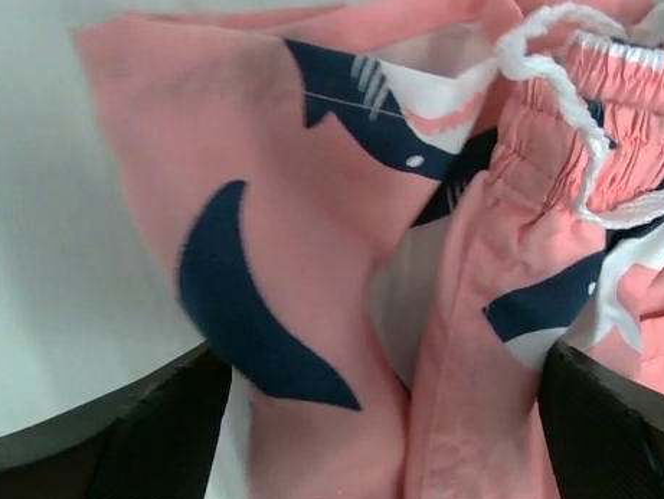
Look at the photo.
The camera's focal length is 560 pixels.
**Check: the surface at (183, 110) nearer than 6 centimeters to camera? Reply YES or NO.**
NO.

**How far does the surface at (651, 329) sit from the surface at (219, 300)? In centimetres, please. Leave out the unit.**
10.3

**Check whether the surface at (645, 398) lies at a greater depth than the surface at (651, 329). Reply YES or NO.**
NO.

